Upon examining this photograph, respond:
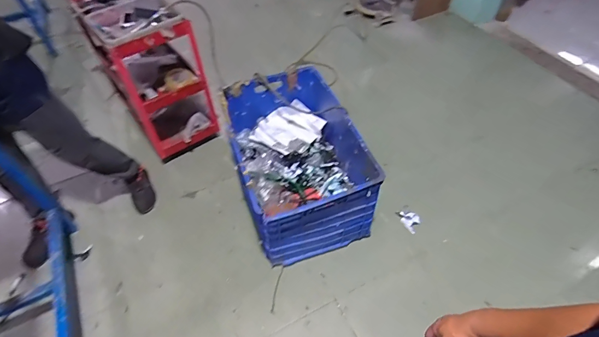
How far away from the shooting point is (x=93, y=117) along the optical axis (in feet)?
7.255

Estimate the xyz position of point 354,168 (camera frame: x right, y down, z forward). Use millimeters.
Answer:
(257, 1, 1650)

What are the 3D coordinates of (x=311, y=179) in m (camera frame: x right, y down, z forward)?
(0.055, 0.052, 1.656)

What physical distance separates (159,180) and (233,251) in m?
0.624

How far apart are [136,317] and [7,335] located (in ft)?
1.776

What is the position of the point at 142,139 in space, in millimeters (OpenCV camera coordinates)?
(-875, -163, 1987)

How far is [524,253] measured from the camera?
1.621 metres

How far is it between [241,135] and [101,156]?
2.148ft

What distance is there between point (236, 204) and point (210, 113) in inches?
22.24

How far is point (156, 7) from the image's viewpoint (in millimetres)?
1599

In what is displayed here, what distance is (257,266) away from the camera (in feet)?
5.064

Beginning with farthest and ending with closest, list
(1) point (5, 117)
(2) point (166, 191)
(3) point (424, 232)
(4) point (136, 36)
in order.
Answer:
(2) point (166, 191), (3) point (424, 232), (4) point (136, 36), (1) point (5, 117)

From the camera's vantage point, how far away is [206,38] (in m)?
1.971

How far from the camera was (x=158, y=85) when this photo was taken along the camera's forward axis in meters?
1.924

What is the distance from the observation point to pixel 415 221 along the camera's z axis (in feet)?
5.480

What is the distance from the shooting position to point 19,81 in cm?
117.4

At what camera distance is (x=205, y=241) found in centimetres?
164.3

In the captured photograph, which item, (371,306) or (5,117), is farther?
(371,306)

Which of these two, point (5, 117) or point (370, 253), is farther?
point (370, 253)

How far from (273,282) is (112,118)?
59.14 inches

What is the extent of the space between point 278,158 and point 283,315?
0.688m

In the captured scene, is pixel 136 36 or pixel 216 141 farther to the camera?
pixel 216 141

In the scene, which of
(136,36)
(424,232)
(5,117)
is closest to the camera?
(5,117)
